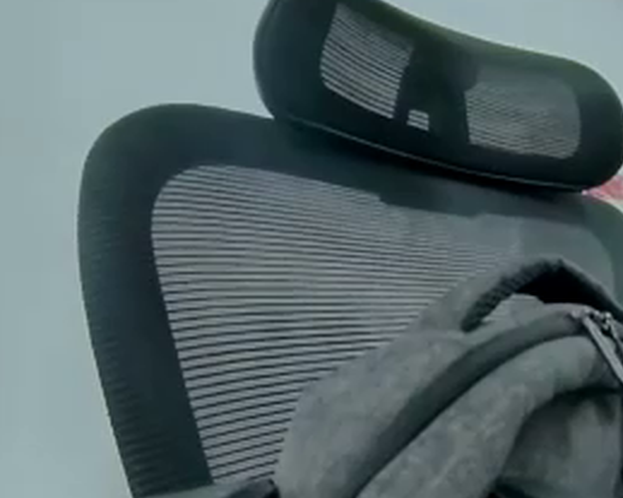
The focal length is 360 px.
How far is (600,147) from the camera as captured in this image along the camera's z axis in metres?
0.284

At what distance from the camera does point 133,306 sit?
196 millimetres

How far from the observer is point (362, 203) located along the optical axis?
26.1 centimetres

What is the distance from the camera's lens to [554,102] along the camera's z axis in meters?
0.300

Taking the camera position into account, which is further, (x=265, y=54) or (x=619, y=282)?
(x=619, y=282)

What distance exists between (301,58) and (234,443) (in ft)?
0.789

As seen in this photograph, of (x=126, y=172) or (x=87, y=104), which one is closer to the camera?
(x=126, y=172)

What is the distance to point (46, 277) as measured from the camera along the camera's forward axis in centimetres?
33.2

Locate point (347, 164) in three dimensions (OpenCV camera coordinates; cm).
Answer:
(2.5, -6.1, 26.0)

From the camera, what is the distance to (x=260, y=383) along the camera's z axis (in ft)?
0.680

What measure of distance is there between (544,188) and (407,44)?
0.603 feet

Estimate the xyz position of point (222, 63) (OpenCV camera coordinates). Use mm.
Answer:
(-124, -251, 481)

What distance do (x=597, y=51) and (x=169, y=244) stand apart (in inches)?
53.95

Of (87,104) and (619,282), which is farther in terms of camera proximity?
(87,104)

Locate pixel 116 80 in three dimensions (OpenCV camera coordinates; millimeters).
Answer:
(-248, -216, 436)

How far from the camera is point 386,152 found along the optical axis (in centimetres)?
26.7

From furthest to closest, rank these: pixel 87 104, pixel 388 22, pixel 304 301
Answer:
pixel 87 104 → pixel 388 22 → pixel 304 301

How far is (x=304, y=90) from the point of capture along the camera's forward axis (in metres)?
0.233

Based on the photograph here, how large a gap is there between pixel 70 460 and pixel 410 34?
1.617 ft

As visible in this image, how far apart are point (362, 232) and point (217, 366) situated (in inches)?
5.18

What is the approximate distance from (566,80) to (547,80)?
0.020 meters

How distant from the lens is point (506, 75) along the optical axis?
317 millimetres

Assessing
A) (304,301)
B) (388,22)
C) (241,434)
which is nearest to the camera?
(241,434)
